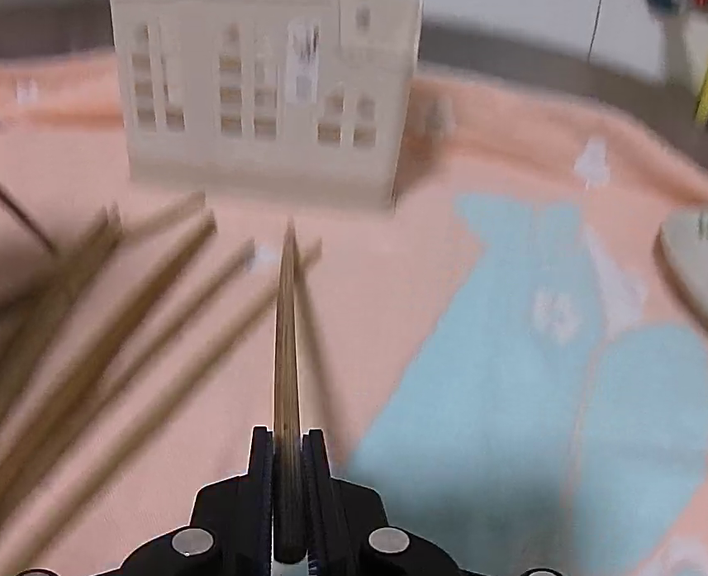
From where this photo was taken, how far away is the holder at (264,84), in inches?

11

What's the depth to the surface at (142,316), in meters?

0.24

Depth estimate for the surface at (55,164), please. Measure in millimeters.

352

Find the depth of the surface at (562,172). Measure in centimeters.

42

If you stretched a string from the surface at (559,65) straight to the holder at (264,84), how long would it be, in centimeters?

26

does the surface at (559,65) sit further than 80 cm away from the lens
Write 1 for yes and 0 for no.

0

